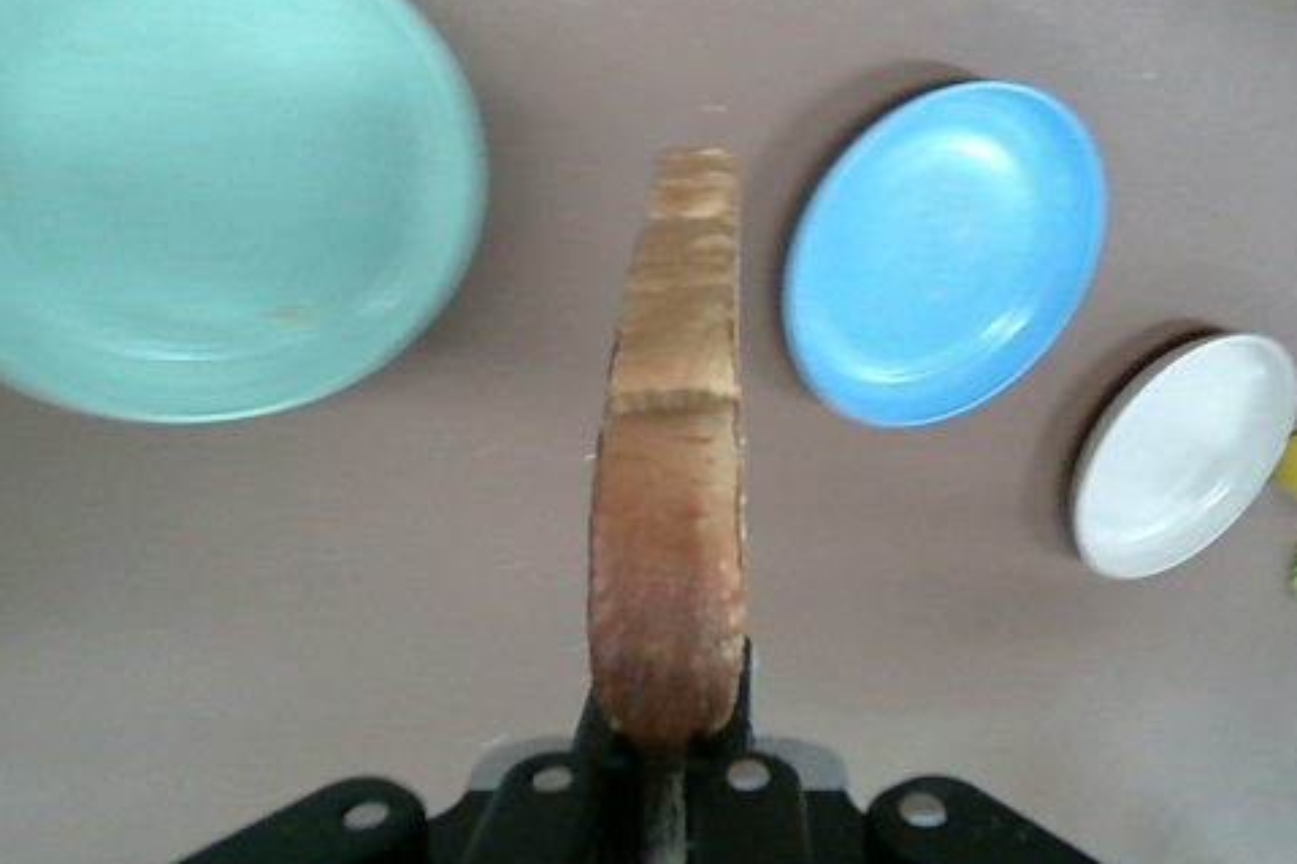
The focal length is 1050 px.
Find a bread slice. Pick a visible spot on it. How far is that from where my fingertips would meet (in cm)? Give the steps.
Where the fingertips would meet: pixel (674, 695), depth ~ 16.4 cm
Bread slice: pixel (670, 453), depth ~ 12.8 cm
Ahead = object depth - fingertip depth = 12.8 - 16.4 = -3.6 cm
Right of the fingertips ~ 0.2 cm
Down from the fingertips ~ -4.3 cm
Straight-line distance = sqrt(ahead**2 + right**2 + down**2) = sqrt((-3.6)**2 + 0.2**2 + (-4.3)**2) = 5.6 cm
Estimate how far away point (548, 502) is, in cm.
54.7
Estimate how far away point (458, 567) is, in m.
0.540
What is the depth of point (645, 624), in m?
0.123
